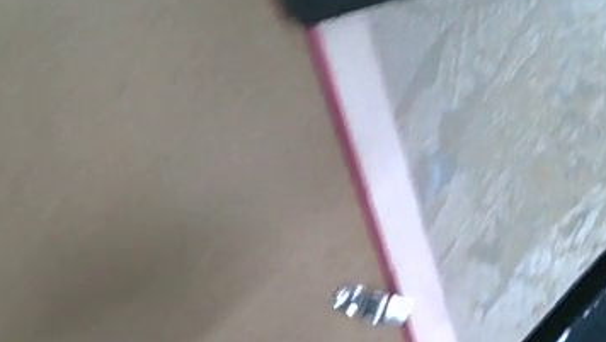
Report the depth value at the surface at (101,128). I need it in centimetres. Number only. 17.6
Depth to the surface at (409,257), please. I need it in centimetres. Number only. 22.6
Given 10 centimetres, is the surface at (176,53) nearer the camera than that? no
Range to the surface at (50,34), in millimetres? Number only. 168
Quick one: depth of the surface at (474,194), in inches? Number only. 9.3
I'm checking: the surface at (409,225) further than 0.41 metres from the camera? no
